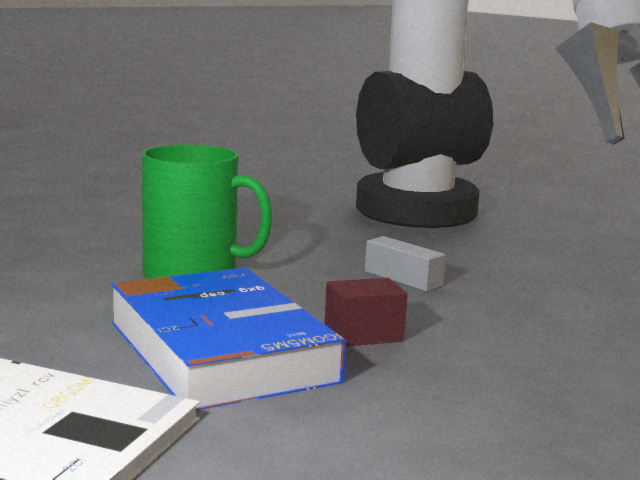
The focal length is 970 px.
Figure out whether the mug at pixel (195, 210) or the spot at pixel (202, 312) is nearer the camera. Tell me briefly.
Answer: It's the spot at pixel (202, 312).
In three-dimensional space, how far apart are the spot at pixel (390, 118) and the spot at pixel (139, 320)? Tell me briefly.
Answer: About 46.1 cm.
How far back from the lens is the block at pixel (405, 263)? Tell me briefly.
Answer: That's 88.8 cm.
